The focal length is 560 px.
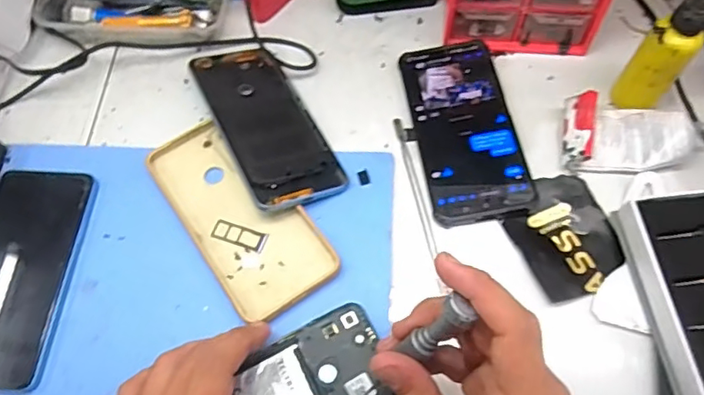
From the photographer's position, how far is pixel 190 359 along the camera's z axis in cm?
31.2

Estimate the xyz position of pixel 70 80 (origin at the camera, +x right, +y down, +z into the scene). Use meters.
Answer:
(-0.247, -0.102, 0.495)

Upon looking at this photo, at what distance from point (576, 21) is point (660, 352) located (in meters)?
0.27

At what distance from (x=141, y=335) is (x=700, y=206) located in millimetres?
394

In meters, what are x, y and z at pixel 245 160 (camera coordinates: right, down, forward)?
(-0.080, -0.027, 0.422)

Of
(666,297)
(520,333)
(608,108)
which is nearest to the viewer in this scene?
(520,333)

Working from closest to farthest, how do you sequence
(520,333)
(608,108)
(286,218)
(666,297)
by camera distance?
(520,333), (666,297), (286,218), (608,108)

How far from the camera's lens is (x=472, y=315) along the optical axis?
25.8 cm

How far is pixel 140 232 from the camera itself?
1.377 ft

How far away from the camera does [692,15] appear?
38.4cm

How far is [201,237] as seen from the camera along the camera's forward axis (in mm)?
410

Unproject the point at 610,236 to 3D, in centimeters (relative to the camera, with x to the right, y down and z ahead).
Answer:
(18.9, 2.9, 41.1)

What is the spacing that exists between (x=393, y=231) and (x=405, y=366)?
5.78 inches

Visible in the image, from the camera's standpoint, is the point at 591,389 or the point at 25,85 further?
the point at 25,85

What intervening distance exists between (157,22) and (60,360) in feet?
0.93

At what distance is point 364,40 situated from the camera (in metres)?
0.51

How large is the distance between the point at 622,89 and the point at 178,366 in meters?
0.39

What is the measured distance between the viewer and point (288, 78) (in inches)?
19.35

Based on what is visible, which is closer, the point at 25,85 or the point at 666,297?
the point at 666,297

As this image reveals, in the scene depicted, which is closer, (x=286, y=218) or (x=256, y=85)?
(x=286, y=218)

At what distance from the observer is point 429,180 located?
432 mm

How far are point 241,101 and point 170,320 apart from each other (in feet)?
0.60

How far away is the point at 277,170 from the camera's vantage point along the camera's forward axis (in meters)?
0.42
